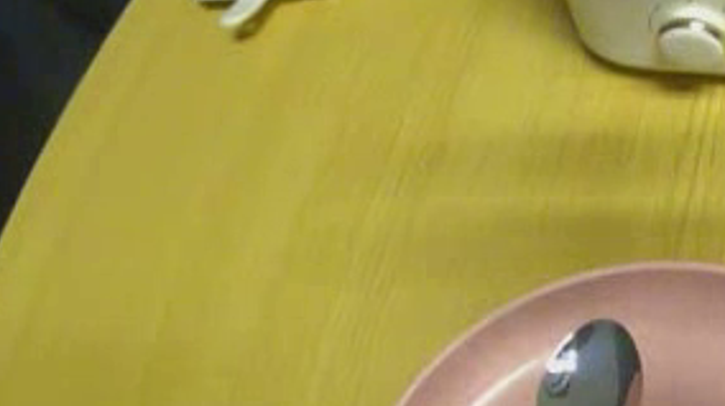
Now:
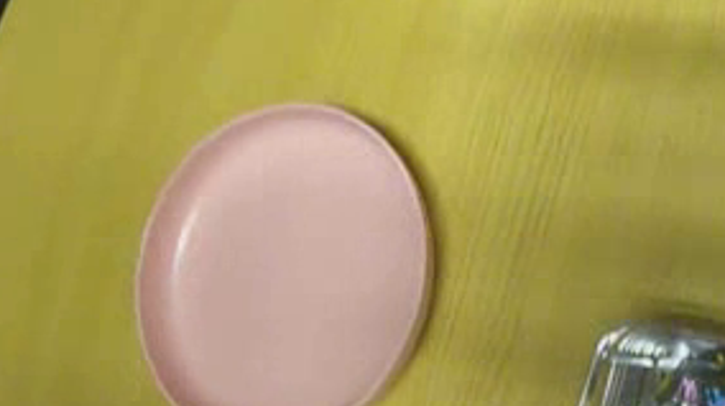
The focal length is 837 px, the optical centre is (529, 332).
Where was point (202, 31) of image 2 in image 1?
[403, 160]
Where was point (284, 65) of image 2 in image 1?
[572, 206]
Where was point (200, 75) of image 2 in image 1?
[410, 222]
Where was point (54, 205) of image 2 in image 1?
out of view
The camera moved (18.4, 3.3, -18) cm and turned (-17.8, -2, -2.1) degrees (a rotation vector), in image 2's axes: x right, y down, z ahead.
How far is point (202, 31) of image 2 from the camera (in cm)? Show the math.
Match in image 1: (403, 160)
Lens distortion: too large to triangulate
Depth by eye ~ 51.3 cm
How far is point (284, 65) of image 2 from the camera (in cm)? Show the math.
Match in image 1: (572, 206)
Lens distortion: too large to triangulate
Depth by eye ~ 48.1 cm
